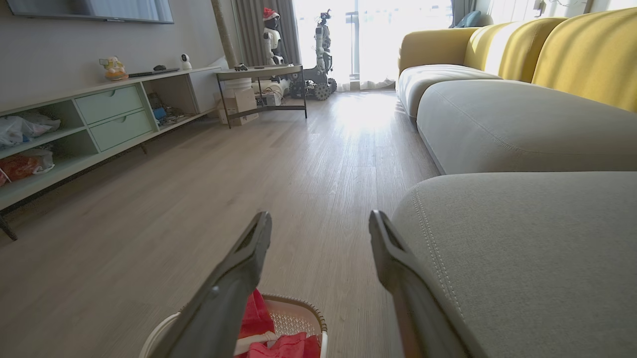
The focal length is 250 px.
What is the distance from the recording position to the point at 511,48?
5.009ft

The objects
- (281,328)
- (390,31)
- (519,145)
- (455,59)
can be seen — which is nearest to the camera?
(281,328)

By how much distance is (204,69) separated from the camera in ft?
7.04

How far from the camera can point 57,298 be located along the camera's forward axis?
72.2 cm

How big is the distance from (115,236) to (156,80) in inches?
64.19

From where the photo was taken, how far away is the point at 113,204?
1224 millimetres

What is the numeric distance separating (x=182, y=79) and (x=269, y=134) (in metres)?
0.85

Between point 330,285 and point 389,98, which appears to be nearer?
point 330,285

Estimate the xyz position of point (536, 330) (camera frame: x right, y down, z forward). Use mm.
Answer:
(187, 130, 204)

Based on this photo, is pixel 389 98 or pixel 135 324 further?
pixel 389 98

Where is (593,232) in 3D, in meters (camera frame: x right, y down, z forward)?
(0.319, 0.062, 0.274)

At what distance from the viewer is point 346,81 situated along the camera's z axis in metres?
3.77

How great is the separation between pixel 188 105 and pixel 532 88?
2.31m

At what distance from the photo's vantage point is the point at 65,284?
2.522 ft

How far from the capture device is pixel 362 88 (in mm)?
3700

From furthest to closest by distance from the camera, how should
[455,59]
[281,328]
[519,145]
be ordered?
1. [455,59]
2. [519,145]
3. [281,328]

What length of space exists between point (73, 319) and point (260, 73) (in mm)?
1981

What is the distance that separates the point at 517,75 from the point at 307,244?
5.276 ft

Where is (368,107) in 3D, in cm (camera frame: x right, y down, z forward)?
(53.7, -74.9, 260.6)

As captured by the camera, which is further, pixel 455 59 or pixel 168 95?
pixel 455 59

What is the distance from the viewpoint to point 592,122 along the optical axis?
0.62m

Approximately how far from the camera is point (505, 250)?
0.916 ft

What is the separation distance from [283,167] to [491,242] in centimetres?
120.7
